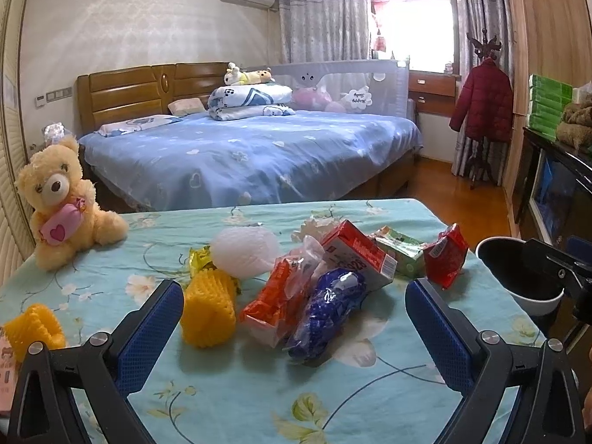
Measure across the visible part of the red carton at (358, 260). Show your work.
Physical size ≈ 8.9 cm
Endpoints: (327, 233), (387, 285)
Apparent size = √((387 − 327)² + (285 − 233)²) = 79 px
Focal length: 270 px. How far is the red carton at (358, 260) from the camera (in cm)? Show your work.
Distance = focal length × physical size ÷ apparent size = 270 × 8.9 ÷ 79 = 30.4 cm
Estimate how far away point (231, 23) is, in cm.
251.0
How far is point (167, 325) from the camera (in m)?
0.09
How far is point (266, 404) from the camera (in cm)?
18.1
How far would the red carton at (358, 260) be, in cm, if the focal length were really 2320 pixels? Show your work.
Distance = focal length × physical size ÷ apparent size = 2320 × 8.9 ÷ 79 = 261.4 cm
